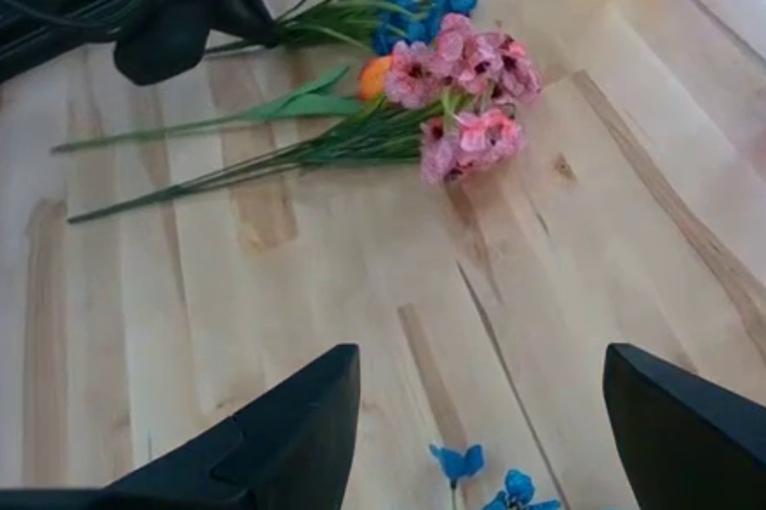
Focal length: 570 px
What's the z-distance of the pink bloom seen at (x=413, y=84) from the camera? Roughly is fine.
Approximately 32 cm

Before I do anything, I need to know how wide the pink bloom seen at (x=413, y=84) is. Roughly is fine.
Approximately 3 cm

